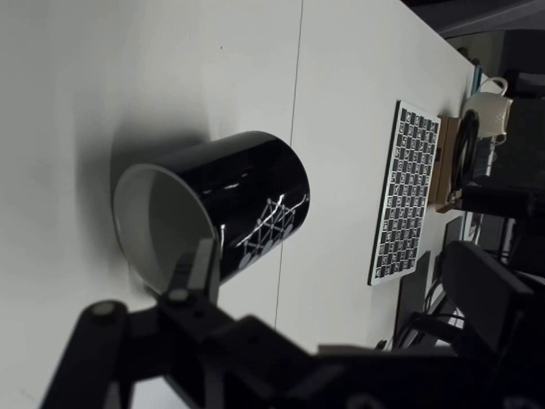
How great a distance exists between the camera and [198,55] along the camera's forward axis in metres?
0.279

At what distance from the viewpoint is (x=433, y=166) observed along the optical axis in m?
0.821

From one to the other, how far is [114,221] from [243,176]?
83 millimetres

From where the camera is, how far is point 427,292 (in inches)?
42.98

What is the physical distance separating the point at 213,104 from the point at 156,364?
21.8cm

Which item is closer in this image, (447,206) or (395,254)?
(395,254)

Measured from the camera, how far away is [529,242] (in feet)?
4.120

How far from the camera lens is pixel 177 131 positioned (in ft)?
0.897

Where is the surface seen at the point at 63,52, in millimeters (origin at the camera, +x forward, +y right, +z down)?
(202, -104, -76)

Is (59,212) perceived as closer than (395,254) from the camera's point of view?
Yes

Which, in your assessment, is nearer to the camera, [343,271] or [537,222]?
[343,271]

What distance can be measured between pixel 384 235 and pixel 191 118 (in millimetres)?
482

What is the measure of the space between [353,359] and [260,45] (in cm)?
29.0

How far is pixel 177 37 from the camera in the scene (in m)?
0.261

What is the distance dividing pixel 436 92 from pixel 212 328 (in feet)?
2.796

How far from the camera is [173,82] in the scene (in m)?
0.264

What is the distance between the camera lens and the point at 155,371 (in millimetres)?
114

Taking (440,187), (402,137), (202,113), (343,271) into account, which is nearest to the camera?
(202,113)

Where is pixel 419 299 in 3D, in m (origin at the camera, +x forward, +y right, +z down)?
(1.021, 0.352, 0.229)

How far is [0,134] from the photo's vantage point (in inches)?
7.25

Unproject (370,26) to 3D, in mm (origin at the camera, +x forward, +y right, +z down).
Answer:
(513, 118, -216)

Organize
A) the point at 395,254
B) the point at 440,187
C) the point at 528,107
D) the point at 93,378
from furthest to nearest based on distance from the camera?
the point at 528,107
the point at 440,187
the point at 395,254
the point at 93,378
